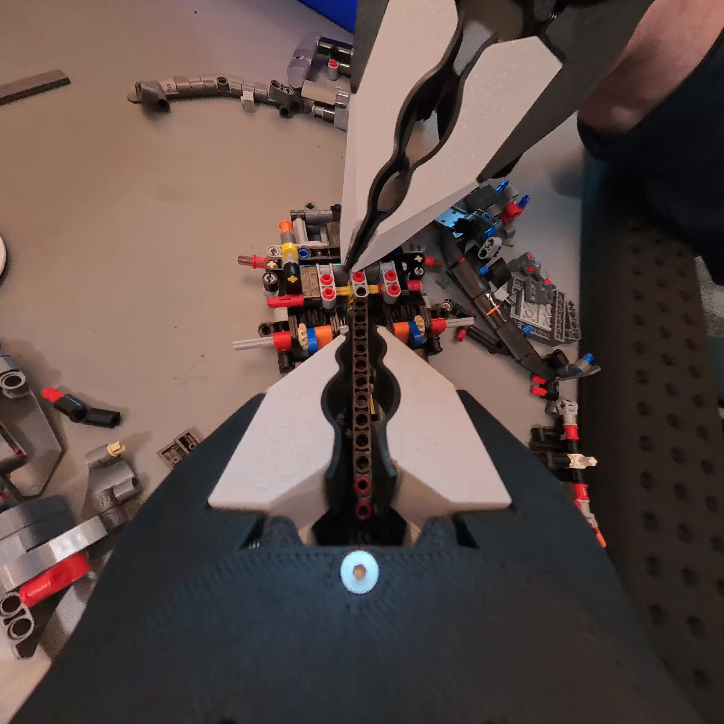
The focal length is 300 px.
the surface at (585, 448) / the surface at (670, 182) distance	200mm.
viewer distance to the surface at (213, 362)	157mm.
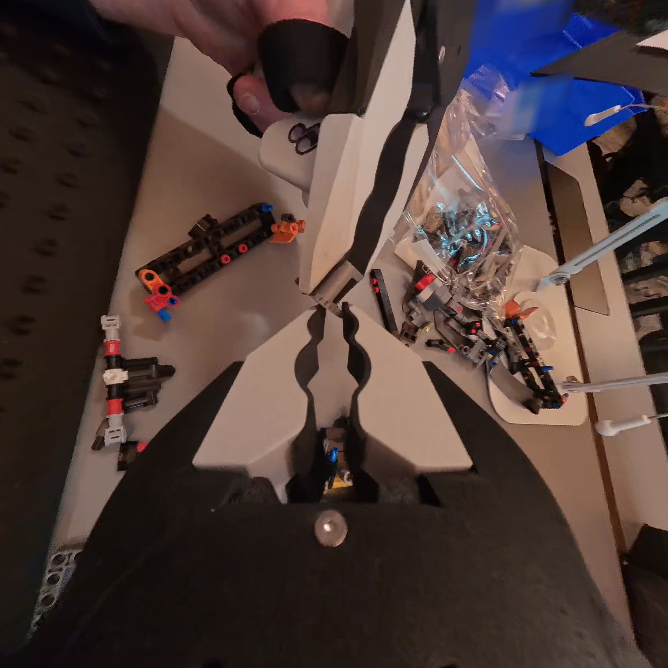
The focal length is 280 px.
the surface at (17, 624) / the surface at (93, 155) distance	242mm.
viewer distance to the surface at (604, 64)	288mm.
